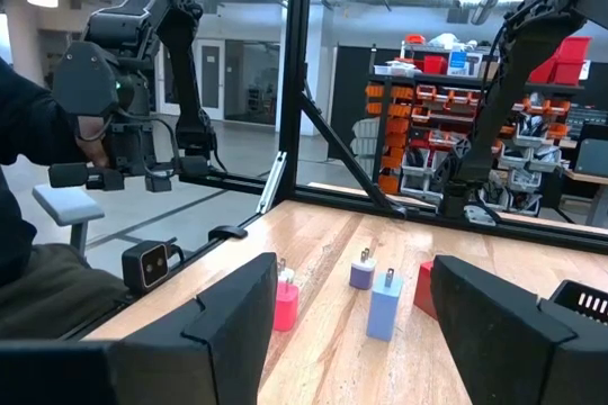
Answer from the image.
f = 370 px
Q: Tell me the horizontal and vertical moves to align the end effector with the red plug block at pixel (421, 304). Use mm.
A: 118 right / 217 down
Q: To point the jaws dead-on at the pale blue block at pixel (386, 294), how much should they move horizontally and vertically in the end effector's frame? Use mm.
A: 61 right / 162 down
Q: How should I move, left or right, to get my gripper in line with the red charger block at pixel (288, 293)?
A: left
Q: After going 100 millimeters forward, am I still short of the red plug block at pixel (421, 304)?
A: yes
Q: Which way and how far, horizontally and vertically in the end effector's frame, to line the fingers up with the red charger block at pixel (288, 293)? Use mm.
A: 40 left / 170 down
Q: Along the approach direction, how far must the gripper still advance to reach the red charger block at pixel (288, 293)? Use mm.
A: 236
